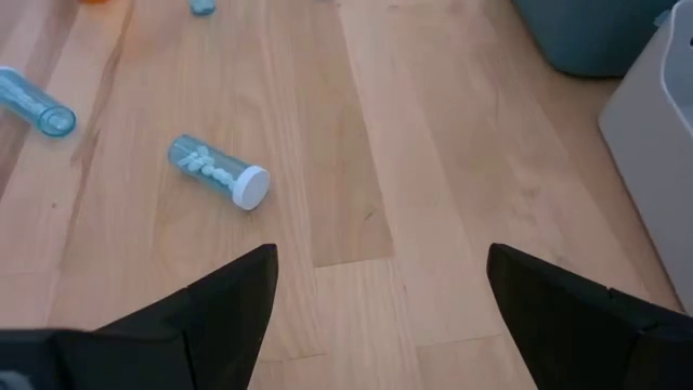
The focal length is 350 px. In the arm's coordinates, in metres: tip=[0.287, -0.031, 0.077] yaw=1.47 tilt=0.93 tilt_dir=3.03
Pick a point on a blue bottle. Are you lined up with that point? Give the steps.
Blue bottle: at (25, 99)
Going straight down, the gripper lands at: (365, 323)
Error right in the picture ≈ -0.224 m
Error up in the picture ≈ 0.137 m
Picture right, in the arm's axes = (cos(yaw), sin(yaw)) = (cos(1.47), sin(1.47)) = (0.101, 0.995)
Picture up, in the arm's axes = (-sin(yaw), cos(yaw)) = (-0.995, 0.101)
Move = error right × picture right + error up × picture up = -0.224 × (0.101, 0.995) + 0.137 × (-0.995, 0.101) = (-0.159, -0.209) m
Goal = tip + move = (0.287, -0.031) + (-0.159, -0.209) = (0.128, -0.240) m
Length of the move = √((-0.159)² + (-0.209)²) = 0.263 m
Lined up (within 0.02 m)? 0.263 ≥ 0.02, so no
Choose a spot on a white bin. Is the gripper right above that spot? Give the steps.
White bin: at (645, 118)
Going straight down, the gripper lands at: (365, 323)
Error right in the picture ≈ 0.174 m
Error up in the picture ≈ 0.114 m
Picture right, in the arm's axes = (cos(yaw), sin(yaw)) = (cos(1.47), sin(1.47)) = (0.101, 0.995)
Picture up, in the arm's axes = (-sin(yaw), cos(yaw)) = (-0.995, 0.101)
Move = error right × picture right + error up × picture up = 0.174 × (0.101, 0.995) + 0.114 × (-0.995, 0.101) = (-0.096, 0.185) m
Goal = tip + move = (0.287, -0.031) + (-0.096, 0.185) = (0.191, 0.154) m
Length of the move = √((-0.096)² + 0.185²) = 0.208 m
Lined up (within 0.02 m)? 0.208 ≥ 0.02, so no
